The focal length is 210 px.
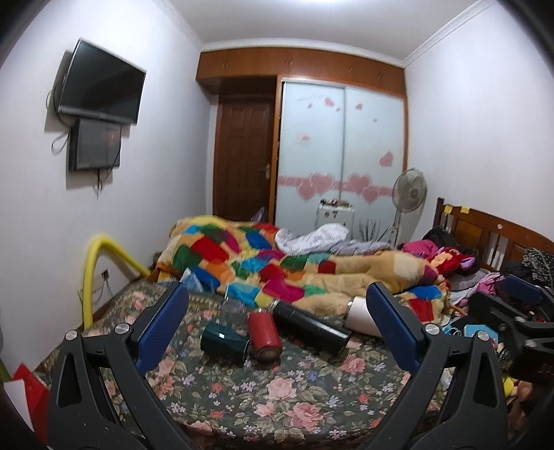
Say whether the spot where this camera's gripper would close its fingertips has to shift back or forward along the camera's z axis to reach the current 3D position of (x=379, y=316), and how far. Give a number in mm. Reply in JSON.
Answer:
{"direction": "back", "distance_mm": 39}

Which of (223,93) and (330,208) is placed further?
(223,93)

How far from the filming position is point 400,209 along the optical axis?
179.6cm

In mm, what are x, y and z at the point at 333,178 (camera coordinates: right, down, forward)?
(614, -486, 2262)

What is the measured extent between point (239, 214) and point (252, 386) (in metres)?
2.840

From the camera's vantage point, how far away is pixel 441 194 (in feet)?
4.825

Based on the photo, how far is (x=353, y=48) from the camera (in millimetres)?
1770

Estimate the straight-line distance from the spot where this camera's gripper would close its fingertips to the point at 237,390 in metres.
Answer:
0.334

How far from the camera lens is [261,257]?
104.6 centimetres

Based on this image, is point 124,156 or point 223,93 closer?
point 124,156

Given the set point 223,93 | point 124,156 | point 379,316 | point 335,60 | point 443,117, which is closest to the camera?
point 379,316

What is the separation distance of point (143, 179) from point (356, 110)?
89.69 inches

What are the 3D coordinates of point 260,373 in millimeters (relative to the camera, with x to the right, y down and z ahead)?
(-35, 300, 346)

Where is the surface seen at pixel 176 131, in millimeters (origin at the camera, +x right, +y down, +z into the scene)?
(-1068, -958, 1911)

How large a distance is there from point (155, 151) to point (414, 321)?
204.2 centimetres

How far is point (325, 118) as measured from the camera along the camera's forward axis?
2117mm

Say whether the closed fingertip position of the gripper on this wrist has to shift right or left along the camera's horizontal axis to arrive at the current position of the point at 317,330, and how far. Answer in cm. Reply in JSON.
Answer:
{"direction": "right", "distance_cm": 8.4}

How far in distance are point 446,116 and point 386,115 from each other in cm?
85.3

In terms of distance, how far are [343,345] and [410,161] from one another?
7.810ft

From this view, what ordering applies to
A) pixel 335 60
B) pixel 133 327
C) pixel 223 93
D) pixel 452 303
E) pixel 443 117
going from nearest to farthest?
pixel 133 327 → pixel 452 303 → pixel 443 117 → pixel 335 60 → pixel 223 93

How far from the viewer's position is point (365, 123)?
2.084 m

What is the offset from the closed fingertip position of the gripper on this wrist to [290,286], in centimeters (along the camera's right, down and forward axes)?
(5.1, 22.0, 69.5)

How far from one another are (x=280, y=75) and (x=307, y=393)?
260.3cm

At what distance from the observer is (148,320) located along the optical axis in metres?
0.074

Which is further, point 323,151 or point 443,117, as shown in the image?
point 323,151

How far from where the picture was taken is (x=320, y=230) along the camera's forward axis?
1.273 m

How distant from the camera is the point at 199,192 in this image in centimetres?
275.2
